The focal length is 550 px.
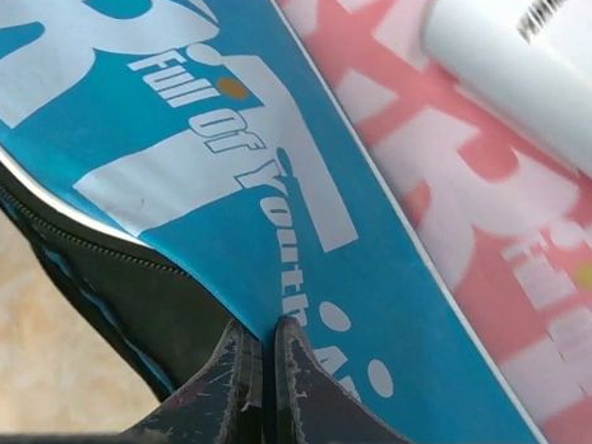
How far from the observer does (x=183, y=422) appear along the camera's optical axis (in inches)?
3.06

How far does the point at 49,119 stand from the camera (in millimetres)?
158

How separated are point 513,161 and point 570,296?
2.52 inches

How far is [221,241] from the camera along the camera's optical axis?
0.471 feet

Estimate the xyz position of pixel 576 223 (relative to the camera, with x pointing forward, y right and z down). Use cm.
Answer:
(23.5, 11.8, 0.1)

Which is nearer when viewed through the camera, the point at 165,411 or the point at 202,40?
the point at 165,411

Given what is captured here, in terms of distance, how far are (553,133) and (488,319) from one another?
82mm

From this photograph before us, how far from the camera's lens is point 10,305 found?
36.8 centimetres

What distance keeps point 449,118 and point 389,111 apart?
0.029 metres

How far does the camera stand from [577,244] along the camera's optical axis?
23.2 cm

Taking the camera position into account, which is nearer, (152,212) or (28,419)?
(152,212)

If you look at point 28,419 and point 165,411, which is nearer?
point 165,411

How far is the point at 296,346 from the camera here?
11.5 centimetres

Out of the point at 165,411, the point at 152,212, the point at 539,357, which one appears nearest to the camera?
the point at 165,411

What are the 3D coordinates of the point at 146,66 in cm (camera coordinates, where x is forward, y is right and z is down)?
(18.0, -4.9, -5.0)

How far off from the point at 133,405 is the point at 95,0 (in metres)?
0.223

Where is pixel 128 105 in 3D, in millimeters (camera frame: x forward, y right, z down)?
(167, -51, -35)

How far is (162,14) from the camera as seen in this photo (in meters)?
0.201

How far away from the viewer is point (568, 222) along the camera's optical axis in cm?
23.6

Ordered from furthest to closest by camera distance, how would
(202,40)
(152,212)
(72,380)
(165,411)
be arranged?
(72,380)
(202,40)
(152,212)
(165,411)

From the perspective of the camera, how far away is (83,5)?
19.2cm

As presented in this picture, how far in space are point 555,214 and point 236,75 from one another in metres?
0.147

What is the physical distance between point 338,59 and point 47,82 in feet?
0.535
